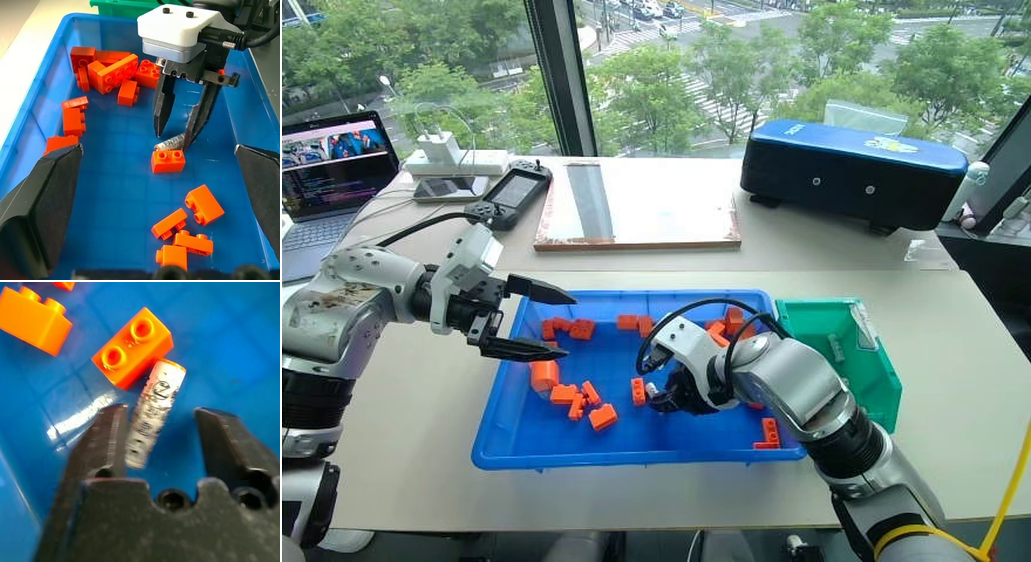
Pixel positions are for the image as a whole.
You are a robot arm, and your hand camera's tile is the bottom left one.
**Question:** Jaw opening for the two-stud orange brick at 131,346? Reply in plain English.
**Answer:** I'd say 2.0 cm.

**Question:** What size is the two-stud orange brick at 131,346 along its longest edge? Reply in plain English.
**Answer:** I'd say 3.1 cm.

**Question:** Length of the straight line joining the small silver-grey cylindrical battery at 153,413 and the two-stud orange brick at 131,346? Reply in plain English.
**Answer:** It's about 2.9 cm.

